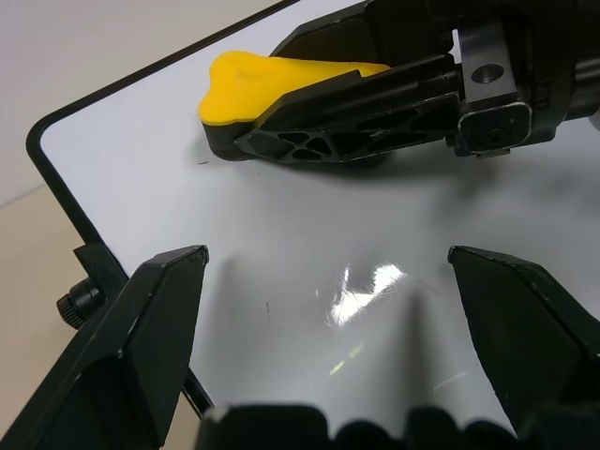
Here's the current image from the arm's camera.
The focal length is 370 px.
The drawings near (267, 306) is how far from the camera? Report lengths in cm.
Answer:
About 11.5 cm
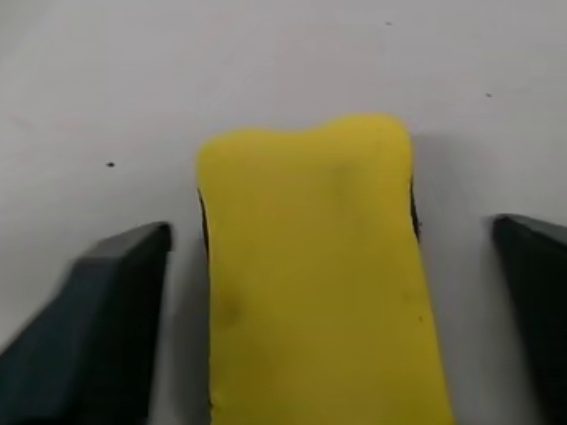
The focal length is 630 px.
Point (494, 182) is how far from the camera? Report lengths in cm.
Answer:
About 11.3 cm
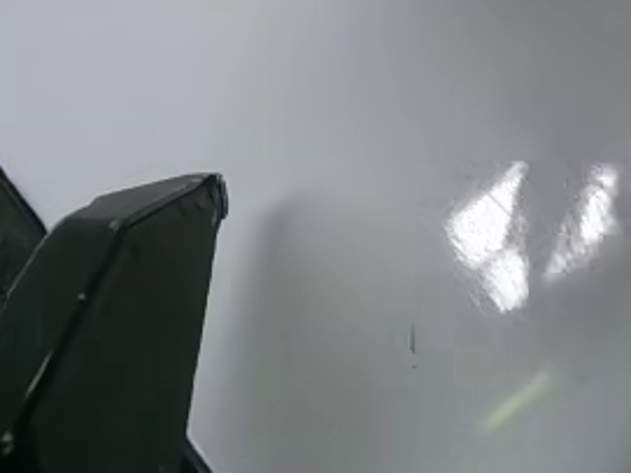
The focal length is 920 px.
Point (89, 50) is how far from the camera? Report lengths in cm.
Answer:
About 13.2 cm
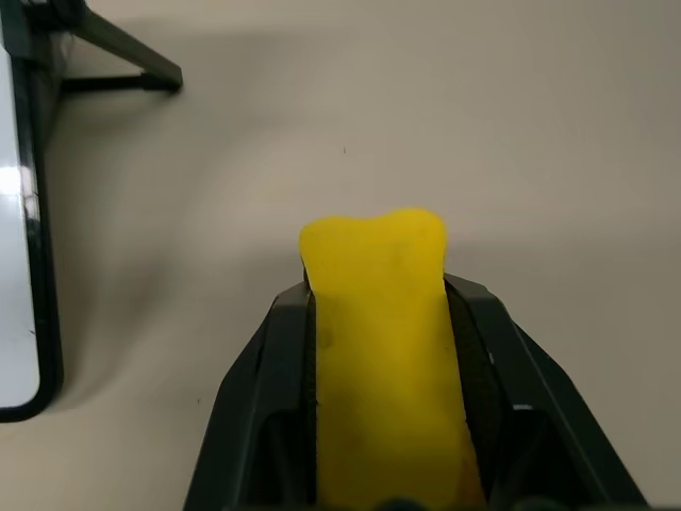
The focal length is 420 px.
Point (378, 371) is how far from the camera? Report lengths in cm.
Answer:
About 8.4 cm
